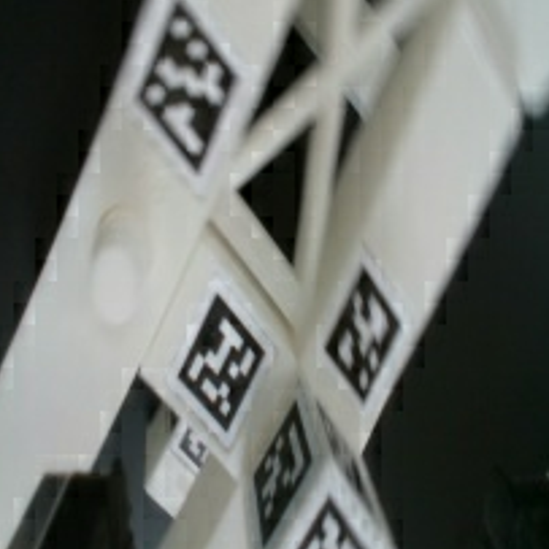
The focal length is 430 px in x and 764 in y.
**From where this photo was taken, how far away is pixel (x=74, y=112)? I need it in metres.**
It's roughly 0.204 m from the lens.

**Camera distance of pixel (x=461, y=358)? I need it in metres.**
Somewhere near 0.272 m.

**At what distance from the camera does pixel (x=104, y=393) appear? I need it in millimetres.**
127 mm from the camera.

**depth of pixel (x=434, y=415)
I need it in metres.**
Its depth is about 0.276 m.

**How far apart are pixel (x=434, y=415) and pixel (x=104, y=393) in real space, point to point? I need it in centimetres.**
Approximately 21.6 cm.

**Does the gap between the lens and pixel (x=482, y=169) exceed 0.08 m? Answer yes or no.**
Yes

